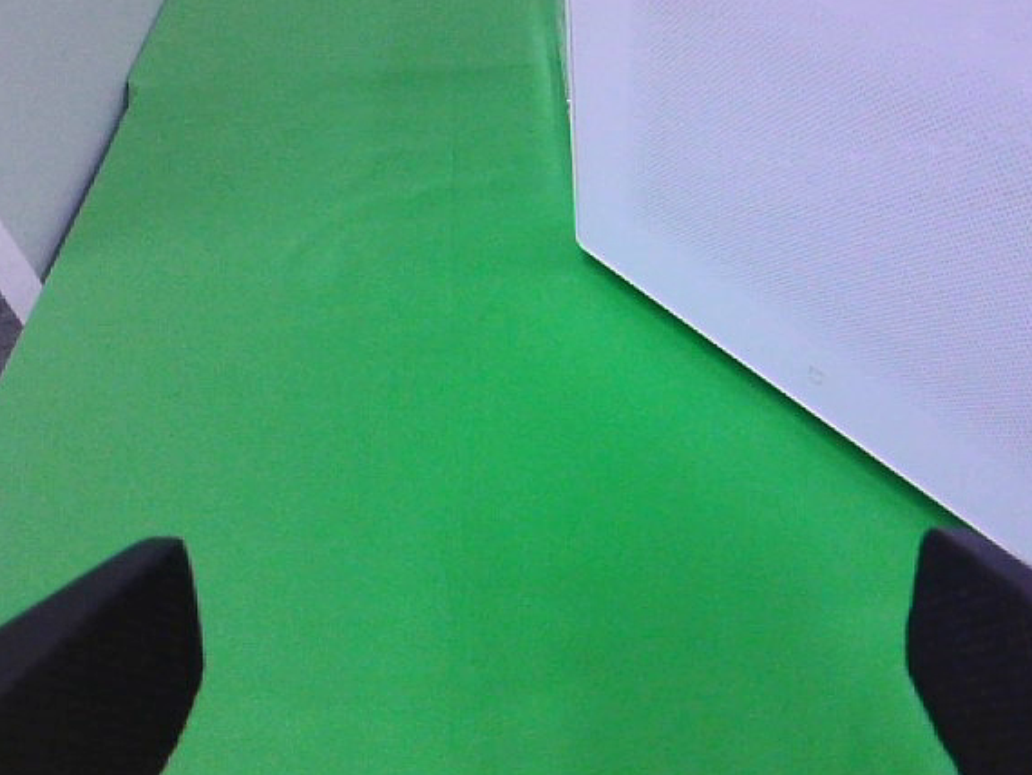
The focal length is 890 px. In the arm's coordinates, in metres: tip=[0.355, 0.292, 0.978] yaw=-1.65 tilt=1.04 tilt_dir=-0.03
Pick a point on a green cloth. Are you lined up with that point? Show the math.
Green cloth: pixel (544, 578)
Spot straight below the gripper: below the image
Error right in the image ≈ -0.022 m
Error up in the image ≈ 0.130 m
Image right, in the arm's axes = (cos(yaw), sin(yaw)) = (cos(-1.65), sin(-1.65)) = (-0.079, -0.997)
Image up, in the arm's axes = (-sin(yaw), cos(yaw)) = (0.997, -0.079)
Move = error right × image right + error up × image up = -0.022 × (-0.079, -0.997) + 0.130 × (0.997, -0.079) = (0.131, 0.012) m
Goal = tip + move = (0.355, 0.292) + (0.131, 0.012) = (0.486, 0.304) m
Distance to move = √(0.131² + 0.012²) = 0.132 m
Lined up (within 0.02 m)? 0.132 ≥ 0.02, so no
